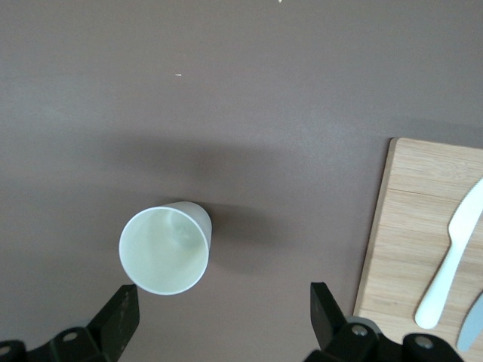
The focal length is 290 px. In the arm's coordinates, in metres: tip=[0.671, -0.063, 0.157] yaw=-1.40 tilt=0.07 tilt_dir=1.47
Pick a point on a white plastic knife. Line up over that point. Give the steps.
White plastic knife: at (449, 264)
Going straight down, the gripper lands at: (241, 223)
Error right in the picture ≈ 0.209 m
Error up in the picture ≈ -0.039 m
Picture right, in the arm's axes = (cos(yaw), sin(yaw)) = (cos(-1.40), sin(-1.40)) = (0.170, -0.985)
Picture up, in the arm's axes = (-sin(yaw), cos(yaw)) = (0.985, 0.170)
Move = error right · picture right + error up · picture up = 0.209 · (0.170, -0.985) + (-0.039) · (0.985, 0.170) = (-0.003, -0.212) m
New position = tip + move = (0.671, -0.063) + (-0.003, -0.212) = (0.668, -0.275) m
Distance to move = √((-0.003)² + (-0.212)²) = 0.212 m
Lined up to begin with (within 0.02 m)? 0.212 ≥ 0.02, so no
